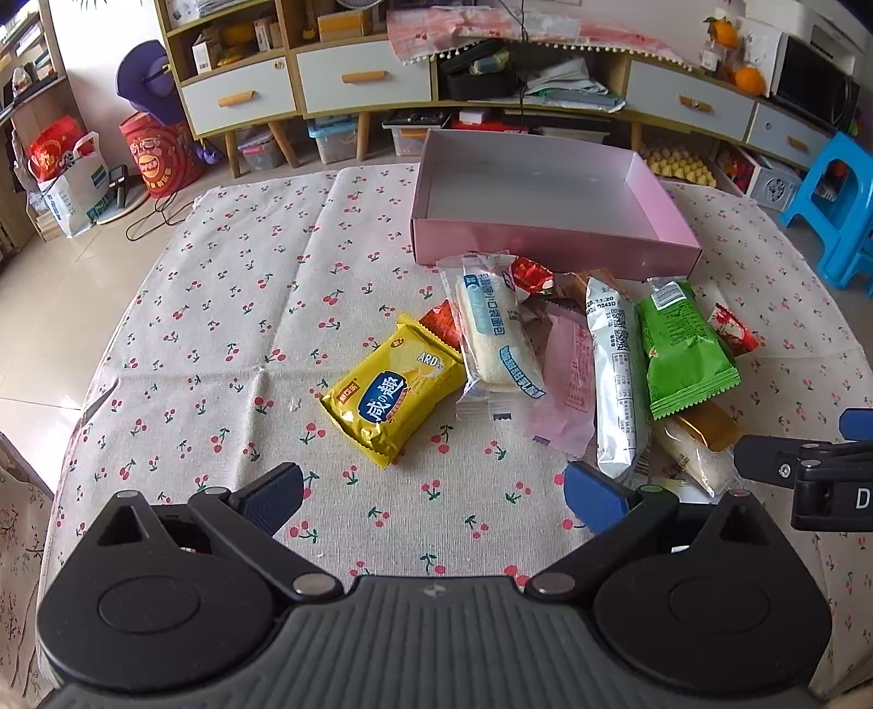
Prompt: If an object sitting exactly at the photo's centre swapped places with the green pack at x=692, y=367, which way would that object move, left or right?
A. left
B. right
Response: B.

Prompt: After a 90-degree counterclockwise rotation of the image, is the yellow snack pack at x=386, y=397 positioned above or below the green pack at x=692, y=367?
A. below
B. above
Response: A.

